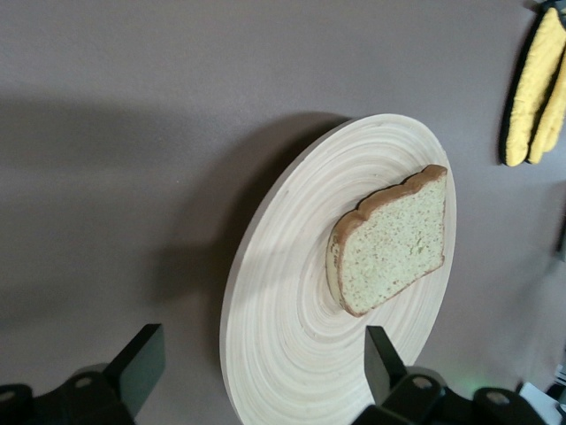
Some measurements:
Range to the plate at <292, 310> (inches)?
~11.3 inches
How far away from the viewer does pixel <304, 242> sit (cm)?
~27.8 centimetres
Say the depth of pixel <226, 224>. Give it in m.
~0.249 metres
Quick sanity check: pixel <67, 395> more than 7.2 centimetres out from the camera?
yes
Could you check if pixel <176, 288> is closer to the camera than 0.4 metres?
yes
